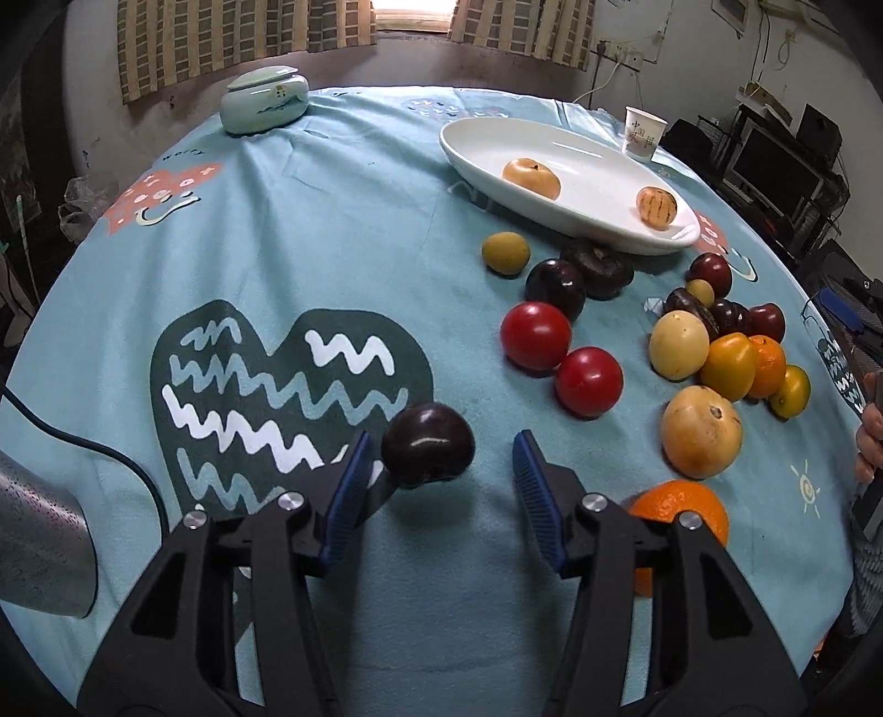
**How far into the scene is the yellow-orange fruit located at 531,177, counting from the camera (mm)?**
Approximately 211 millimeters

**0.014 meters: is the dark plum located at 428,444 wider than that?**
Yes

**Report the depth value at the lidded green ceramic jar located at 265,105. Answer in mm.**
Approximately 317 millimeters

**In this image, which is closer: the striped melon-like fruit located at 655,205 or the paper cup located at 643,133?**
The striped melon-like fruit

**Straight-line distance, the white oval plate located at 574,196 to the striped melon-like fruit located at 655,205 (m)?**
Approximately 0.077 meters

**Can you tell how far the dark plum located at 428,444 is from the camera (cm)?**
Approximately 10.0 centimeters

